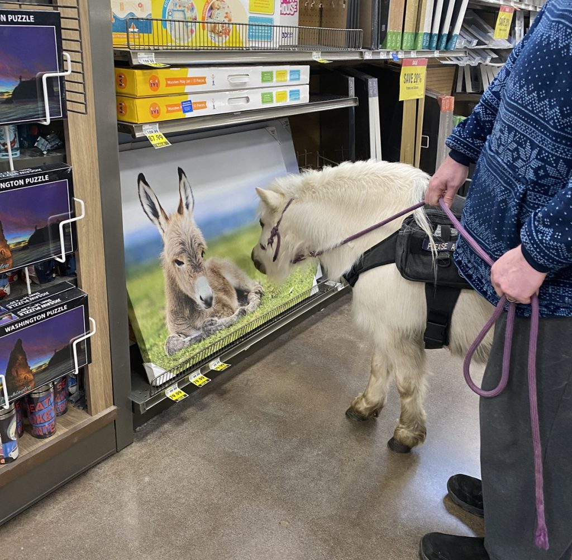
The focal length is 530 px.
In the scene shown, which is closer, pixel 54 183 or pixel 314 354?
pixel 54 183

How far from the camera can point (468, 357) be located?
52.4 inches

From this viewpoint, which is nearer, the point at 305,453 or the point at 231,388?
the point at 305,453

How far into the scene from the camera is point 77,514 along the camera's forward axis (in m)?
1.69

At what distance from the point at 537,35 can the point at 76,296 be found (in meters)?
1.35

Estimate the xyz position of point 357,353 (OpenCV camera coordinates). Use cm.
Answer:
(37, 37, 271)

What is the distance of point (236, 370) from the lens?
2.53 meters

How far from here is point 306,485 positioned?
6.07 feet

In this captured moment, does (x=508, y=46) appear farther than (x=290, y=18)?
Yes

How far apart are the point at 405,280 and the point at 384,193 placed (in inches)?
12.1

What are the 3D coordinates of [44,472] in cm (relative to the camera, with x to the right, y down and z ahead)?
(-77, 61, 170)

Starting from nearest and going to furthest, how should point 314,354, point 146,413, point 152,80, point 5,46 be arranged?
point 5,46 < point 152,80 < point 146,413 < point 314,354

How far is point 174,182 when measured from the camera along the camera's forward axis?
2.26 meters

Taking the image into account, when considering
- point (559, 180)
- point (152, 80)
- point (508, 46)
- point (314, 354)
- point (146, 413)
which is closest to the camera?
point (559, 180)

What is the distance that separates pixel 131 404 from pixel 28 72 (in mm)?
1164

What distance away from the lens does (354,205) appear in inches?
70.2

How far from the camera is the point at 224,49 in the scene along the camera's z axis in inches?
75.6

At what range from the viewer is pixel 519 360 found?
1180 mm

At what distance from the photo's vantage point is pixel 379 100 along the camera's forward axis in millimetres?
3064

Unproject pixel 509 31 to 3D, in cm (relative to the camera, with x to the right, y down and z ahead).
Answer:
(165, -184, 393)

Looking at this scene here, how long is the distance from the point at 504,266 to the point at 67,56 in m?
1.19

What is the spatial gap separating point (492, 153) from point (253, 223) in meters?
1.62

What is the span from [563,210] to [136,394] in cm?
160
